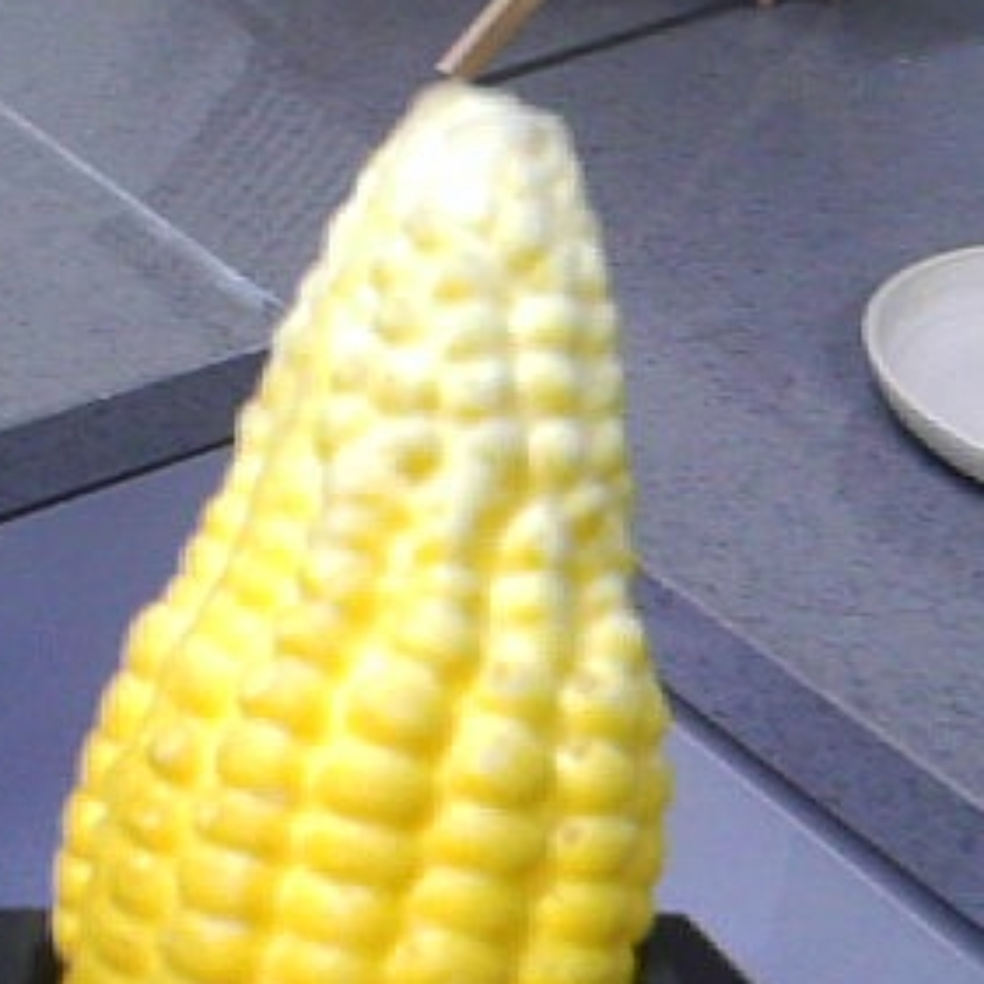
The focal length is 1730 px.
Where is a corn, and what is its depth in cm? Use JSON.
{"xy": [351, 915], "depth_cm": 9.7}
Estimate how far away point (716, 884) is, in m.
0.666
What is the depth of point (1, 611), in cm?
74.0
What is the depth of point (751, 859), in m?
0.644
